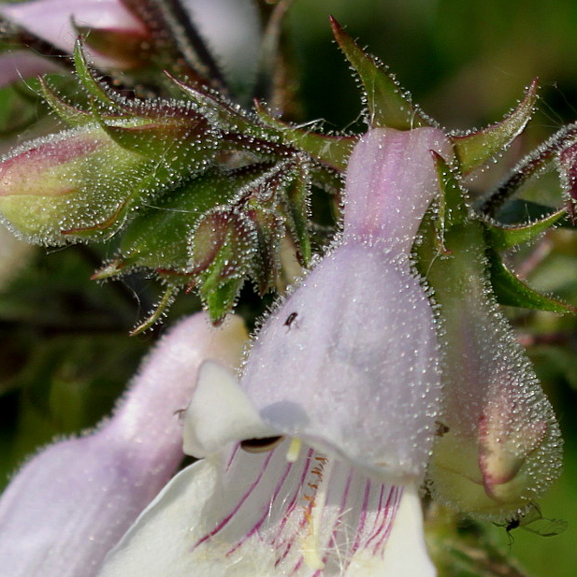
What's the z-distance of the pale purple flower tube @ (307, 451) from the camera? ~7.3 cm
